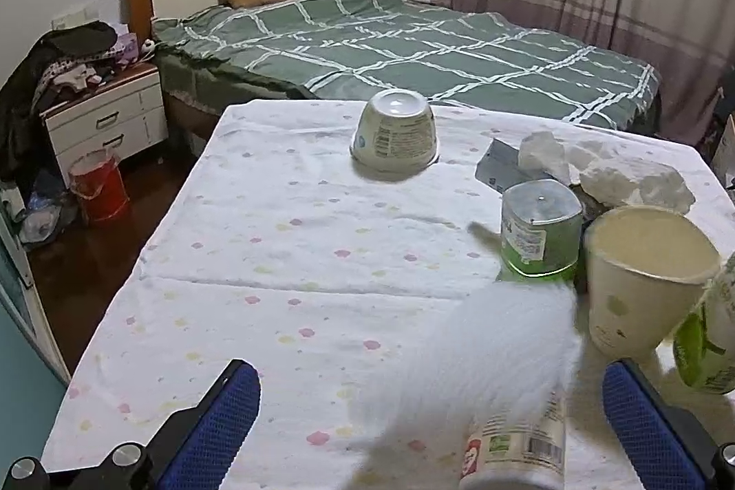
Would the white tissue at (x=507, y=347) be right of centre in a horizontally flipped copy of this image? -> No
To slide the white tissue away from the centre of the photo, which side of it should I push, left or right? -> Left
